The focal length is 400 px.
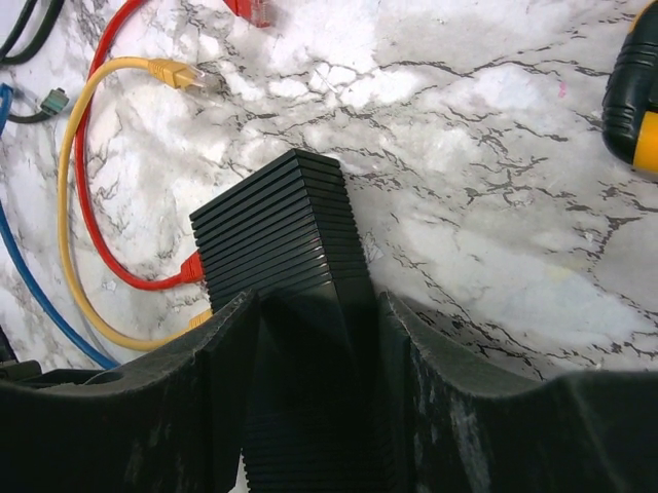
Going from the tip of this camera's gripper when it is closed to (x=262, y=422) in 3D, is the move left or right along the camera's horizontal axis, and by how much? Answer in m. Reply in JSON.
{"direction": "left", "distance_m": 0.020}

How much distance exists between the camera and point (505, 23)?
0.130m

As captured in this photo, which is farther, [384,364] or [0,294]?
[0,294]

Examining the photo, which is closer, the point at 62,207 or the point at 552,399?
the point at 552,399

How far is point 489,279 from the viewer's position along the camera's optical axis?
0.132 meters

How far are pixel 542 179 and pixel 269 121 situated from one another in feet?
0.399

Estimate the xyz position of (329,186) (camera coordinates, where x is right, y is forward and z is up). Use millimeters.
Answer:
(-1, 153, 24)

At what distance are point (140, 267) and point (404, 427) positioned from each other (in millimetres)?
214

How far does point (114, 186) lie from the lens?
27.2cm

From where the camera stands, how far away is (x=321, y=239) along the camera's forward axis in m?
0.137

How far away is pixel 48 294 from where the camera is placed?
0.333 meters

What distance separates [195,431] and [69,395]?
4.3cm

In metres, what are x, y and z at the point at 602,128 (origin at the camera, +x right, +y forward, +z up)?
(0.071, 0.105, 0.032)

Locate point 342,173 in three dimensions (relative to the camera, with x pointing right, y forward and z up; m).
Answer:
(0.004, 0.165, 0.031)

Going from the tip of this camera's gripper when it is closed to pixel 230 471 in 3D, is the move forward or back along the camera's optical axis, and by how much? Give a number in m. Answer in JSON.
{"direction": "back", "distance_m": 0.042}

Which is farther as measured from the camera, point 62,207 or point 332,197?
point 62,207

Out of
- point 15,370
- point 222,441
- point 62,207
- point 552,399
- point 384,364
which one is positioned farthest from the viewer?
point 62,207

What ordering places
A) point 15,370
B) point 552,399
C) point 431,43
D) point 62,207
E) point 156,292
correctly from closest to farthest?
1. point 552,399
2. point 431,43
3. point 15,370
4. point 156,292
5. point 62,207

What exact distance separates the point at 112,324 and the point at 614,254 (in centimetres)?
28.3

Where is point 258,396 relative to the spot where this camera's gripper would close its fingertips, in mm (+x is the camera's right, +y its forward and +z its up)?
(-22, 4, -37)

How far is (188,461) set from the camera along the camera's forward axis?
0.254ft

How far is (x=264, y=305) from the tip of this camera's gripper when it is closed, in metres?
0.020

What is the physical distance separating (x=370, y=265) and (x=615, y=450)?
0.128m

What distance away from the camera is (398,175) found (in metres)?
0.151

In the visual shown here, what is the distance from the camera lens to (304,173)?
5.65 inches

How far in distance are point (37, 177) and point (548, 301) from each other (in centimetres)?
40.6

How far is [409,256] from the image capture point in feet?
0.485
